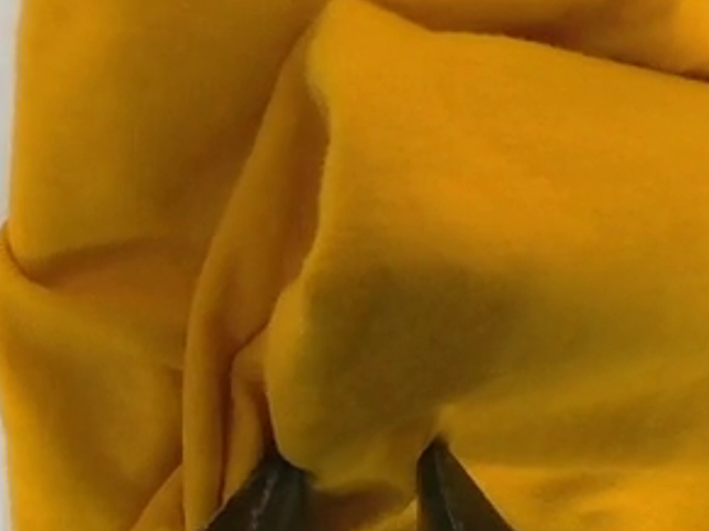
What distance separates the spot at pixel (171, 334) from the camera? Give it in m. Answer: 0.13 m
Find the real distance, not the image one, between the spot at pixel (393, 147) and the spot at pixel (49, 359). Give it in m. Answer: 0.05 m
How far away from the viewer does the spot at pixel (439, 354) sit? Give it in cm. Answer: 12 cm
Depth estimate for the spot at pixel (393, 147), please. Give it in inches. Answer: 5 in
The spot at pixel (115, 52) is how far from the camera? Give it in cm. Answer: 12 cm
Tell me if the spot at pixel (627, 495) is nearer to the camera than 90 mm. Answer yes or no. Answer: No
